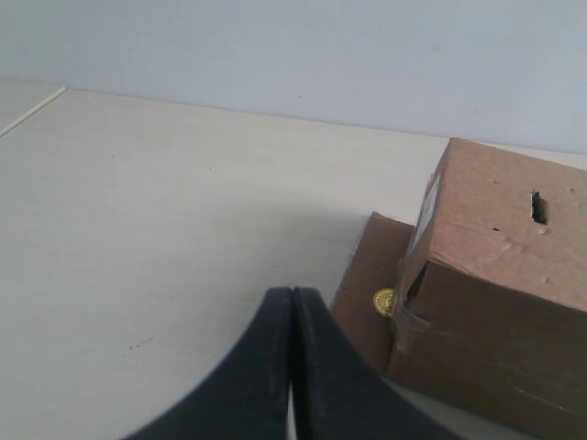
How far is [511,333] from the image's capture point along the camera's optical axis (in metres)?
0.266

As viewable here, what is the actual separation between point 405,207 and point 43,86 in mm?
562

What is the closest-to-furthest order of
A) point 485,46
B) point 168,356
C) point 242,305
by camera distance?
point 168,356 < point 242,305 < point 485,46

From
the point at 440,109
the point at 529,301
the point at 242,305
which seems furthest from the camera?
the point at 440,109

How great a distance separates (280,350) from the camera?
0.280ft

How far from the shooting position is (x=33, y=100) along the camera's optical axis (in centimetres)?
64.4

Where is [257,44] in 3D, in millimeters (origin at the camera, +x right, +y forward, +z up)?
(-48, 631, 216)

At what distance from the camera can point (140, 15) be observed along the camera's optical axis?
62.1 cm

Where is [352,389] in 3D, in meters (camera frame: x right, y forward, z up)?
(0.010, 0.073, -0.030)

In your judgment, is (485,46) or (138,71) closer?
(485,46)

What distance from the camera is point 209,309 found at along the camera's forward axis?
0.360 metres

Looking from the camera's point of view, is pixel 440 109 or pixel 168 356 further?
pixel 440 109

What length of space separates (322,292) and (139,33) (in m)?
0.465

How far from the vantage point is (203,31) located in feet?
2.056

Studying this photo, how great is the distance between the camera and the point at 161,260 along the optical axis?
0.401 meters

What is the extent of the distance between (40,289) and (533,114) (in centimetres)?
65.2

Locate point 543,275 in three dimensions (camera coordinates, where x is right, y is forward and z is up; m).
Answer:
(0.147, 0.266, -0.044)

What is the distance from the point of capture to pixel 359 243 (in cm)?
44.2

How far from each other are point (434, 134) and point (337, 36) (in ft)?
0.693

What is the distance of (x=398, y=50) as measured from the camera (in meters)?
0.619

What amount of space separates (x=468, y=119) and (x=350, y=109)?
0.568 feet

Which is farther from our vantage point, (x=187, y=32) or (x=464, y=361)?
(x=187, y=32)

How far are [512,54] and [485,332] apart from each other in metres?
0.469
